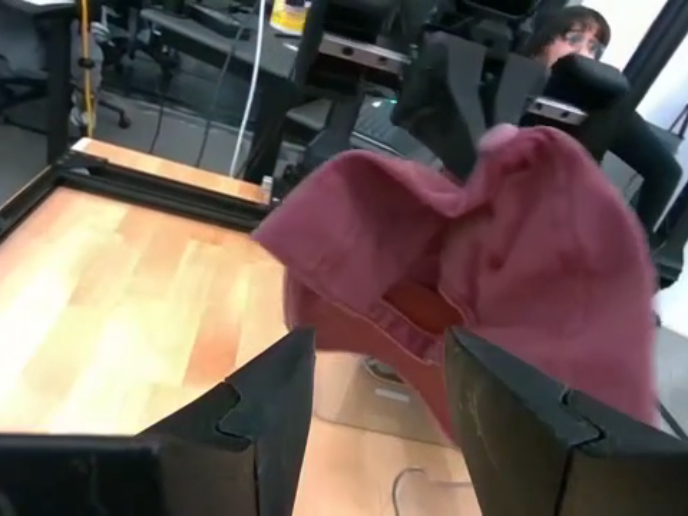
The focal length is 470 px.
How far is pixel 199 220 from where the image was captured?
0.71 m

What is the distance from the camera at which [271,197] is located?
2.637ft

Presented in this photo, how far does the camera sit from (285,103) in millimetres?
1086

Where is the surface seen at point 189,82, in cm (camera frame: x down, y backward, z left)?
(-132.3, -346.3, 116.5)

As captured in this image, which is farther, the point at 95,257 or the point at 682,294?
the point at 682,294

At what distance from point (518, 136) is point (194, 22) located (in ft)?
3.83

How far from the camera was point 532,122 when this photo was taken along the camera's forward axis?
11.63 inches

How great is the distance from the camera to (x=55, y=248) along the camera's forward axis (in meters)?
0.55

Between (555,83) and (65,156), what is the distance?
0.68m

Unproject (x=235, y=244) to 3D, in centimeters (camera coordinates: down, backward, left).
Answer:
(-2.0, -68.5, 16.1)

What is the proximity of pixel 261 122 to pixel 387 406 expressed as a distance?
2.609 ft

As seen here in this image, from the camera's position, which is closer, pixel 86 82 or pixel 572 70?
pixel 572 70

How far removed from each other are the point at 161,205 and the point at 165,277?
0.16 m

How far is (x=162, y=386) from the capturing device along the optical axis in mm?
445

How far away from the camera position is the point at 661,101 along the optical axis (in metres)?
3.24

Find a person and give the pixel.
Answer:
(571, 42)

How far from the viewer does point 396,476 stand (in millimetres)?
452

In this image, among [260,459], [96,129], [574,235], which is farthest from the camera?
[96,129]
